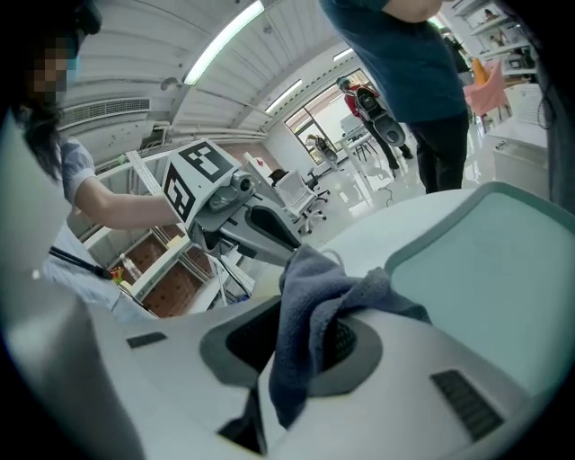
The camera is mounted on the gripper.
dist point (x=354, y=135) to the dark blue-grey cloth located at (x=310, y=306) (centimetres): 248
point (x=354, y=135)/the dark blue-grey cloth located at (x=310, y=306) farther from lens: point (x=354, y=135)
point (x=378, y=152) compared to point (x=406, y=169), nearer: point (x=406, y=169)
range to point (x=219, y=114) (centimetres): 211
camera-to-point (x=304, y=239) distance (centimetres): 191
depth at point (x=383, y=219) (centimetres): 23
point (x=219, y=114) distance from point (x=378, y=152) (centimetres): 353
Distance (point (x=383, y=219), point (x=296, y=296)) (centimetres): 24
